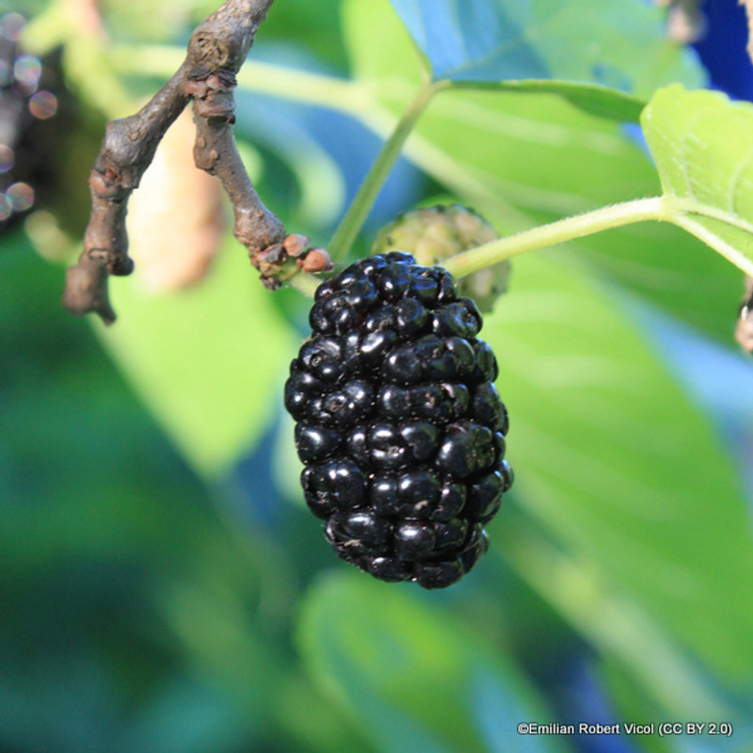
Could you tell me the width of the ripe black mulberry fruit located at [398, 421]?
1.5 centimeters
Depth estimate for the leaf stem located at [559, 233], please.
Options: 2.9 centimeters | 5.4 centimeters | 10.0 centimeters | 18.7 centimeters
10.0 centimeters
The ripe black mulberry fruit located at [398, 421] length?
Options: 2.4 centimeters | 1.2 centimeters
2.4 centimeters
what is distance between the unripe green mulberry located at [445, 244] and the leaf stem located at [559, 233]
1.4 centimeters
